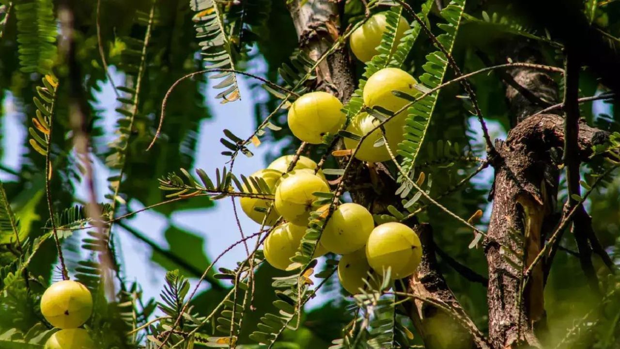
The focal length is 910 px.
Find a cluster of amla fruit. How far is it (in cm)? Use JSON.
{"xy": [307, 179], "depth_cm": 48.1}
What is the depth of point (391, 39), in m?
0.523
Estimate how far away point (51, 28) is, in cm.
56.5
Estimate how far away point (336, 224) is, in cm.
47.3
